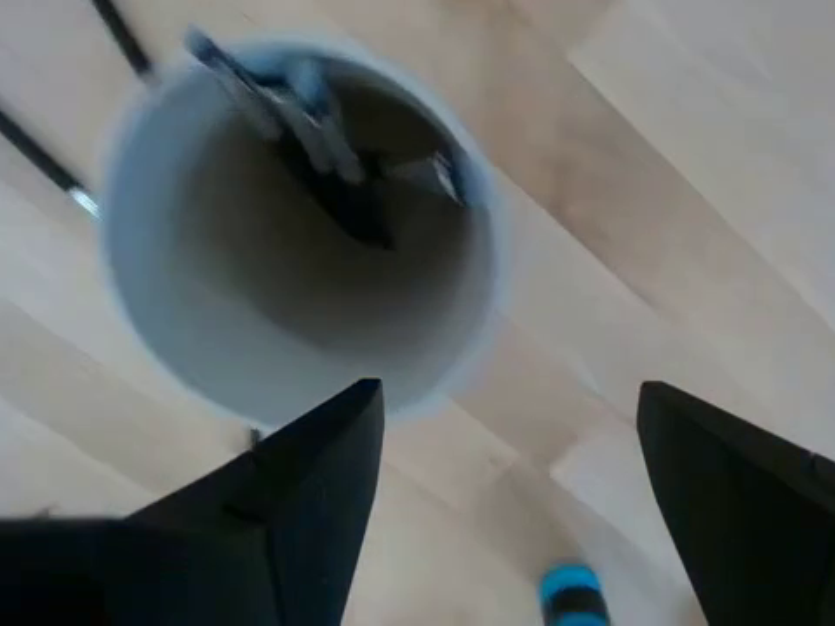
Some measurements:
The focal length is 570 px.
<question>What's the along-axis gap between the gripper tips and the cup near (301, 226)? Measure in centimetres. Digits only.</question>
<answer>10.8</answer>
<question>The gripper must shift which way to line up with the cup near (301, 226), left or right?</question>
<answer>left</answer>
